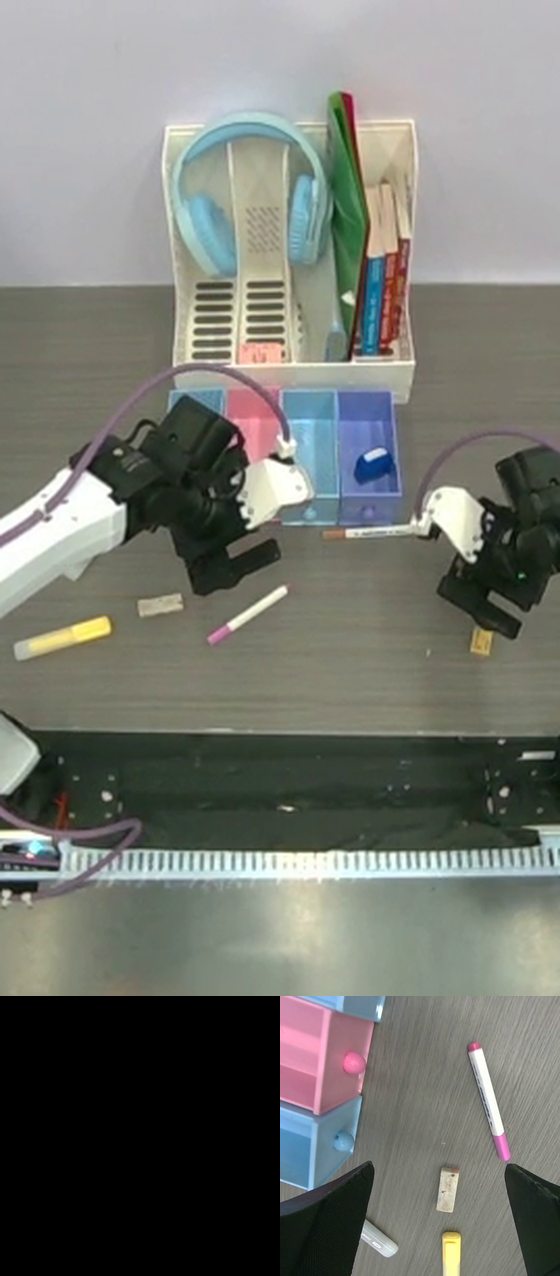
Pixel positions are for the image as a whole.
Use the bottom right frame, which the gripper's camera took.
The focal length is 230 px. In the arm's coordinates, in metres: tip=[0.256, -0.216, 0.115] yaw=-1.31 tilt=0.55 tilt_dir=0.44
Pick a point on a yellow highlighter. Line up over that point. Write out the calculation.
Yellow highlighter: pixel (451, 1253)
Spot straight below the gripper: (453, 1122)
Gap right in the image: about 0.001 m
Gap up in the image: about -0.170 m
Image right, in the arm's axes = (cos(yaw), sin(yaw)) = (cos(-1.31), sin(-1.31)) = (0.258, -0.966)
Image up, in the arm's axes = (-sin(yaw), cos(yaw)) = (0.966, 0.258)
Move = gap right * image right + gap up * image up = 0.001 * (0.258, -0.966) + (-0.170) * (0.966, 0.258) = (-0.164, -0.045) m
Goal = tip + move = (0.256, -0.216) + (-0.164, -0.045) = (0.092, -0.261) m
Length of the move = sqrt((-0.164)^2 + (-0.045)^2) = 0.170 m
Lined up before moving (within 0.02 m)? 0.170 >= 0.02, so no
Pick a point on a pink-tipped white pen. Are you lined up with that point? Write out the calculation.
Pink-tipped white pen: pixel (488, 1110)
Spot straight below the gripper: (453, 1122)
Gap right in the image: about 0.036 m
Gap up in the image: about 0.016 m
Image right, in the arm's axes = (cos(yaw), sin(yaw)) = (cos(-1.31), sin(-1.31)) = (0.258, -0.966)
Image up, in the arm's axes = (-sin(yaw), cos(yaw)) = (0.966, 0.258)
Move = gap right * image right + gap up * image up = 0.036 * (0.258, -0.966) + 0.016 * (0.966, 0.258) = (0.025, -0.031) m
Goal = tip + move = (0.256, -0.216) + (0.025, -0.031) = (0.281, -0.247) m
Length of the move = sqrt(0.025^2 + (-0.031)^2) = 0.040 m
Lined up (within 0.02 m)? 0.040 >= 0.02, so no
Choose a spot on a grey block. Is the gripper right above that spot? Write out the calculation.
Grey block: pixel (447, 1189)
Spot straight below the gripper: (453, 1122)
Gap right in the image: about -0.004 m
Gap up in the image: about -0.077 m
Image right, in the arm's axes = (cos(yaw), sin(yaw)) = (cos(-1.31), sin(-1.31)) = (0.258, -0.966)
Image up, in the arm's axes = (-sin(yaw), cos(yaw)) = (0.966, 0.258)
Move = gap right * image right + gap up * image up = -0.004 * (0.258, -0.966) + (-0.077) * (0.966, 0.258) = (-0.075, -0.016) m
Goal = tip + move = (0.256, -0.216) + (-0.075, -0.016) = (0.181, -0.232) m
Length of the move = sqrt((-0.075)^2 + (-0.016)^2) = 0.077 m
Lined up (within 0.02 m)? 0.077 >= 0.02, so no
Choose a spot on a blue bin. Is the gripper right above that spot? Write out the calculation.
Blue bin: pixel (294, 1154)
Spot straight below the gripper: (453, 1122)
Gap right in the image: about -0.154 m
Gap up in the image: about -0.025 m
Image right, in the arm's axes = (cos(yaw), sin(yaw)) = (cos(-1.31), sin(-1.31)) = (0.258, -0.966)
Image up, in the arm's axes = (-sin(yaw), cos(yaw)) = (0.966, 0.258)
Move = gap right * image right + gap up * image up = -0.154 * (0.258, -0.966) + (-0.025) * (0.966, 0.258) = (-0.064, 0.142) m
Goal = tip + move = (0.256, -0.216) + (-0.064, 0.142) = (0.192, -0.074) m
Length of the move = sqrt((-0.064)^2 + 0.142^2) = 0.156 m
Lined up (within 0.02 m)? 0.156 >= 0.02, so no
